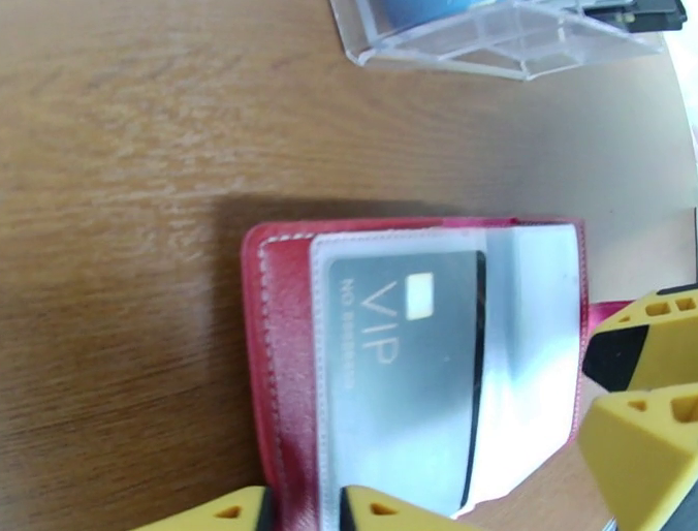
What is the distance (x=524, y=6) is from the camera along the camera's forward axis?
0.083 metres

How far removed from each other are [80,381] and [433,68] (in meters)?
0.128

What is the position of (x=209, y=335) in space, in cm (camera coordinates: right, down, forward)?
(-3.0, 1.5, 8.9)

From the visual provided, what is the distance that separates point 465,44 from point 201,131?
0.077 metres

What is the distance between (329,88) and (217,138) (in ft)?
0.109

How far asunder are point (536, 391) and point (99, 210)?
0.480 feet

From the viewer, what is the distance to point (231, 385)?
9.2 centimetres

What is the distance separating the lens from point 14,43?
0.061 m

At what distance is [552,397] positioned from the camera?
150 mm

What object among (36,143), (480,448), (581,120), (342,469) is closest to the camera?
(36,143)

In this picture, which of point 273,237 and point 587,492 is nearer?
point 273,237

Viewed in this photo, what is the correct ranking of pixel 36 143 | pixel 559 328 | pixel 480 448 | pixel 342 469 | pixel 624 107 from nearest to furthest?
1. pixel 36 143
2. pixel 342 469
3. pixel 480 448
4. pixel 559 328
5. pixel 624 107

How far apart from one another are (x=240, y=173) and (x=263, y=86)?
2.2cm

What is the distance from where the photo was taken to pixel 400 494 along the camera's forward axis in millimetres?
105

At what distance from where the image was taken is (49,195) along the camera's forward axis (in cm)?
6.9

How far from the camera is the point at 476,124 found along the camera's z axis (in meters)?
0.135

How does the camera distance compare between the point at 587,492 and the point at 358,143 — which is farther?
the point at 587,492

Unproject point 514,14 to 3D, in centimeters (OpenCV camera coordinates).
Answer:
(4.2, -6.2, 8.8)

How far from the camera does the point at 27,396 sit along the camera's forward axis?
66mm

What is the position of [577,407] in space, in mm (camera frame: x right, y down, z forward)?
(115, 68, 184)

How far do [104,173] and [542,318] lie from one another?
0.140 meters

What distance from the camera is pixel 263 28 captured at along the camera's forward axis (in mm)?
94

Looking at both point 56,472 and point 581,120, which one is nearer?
point 56,472
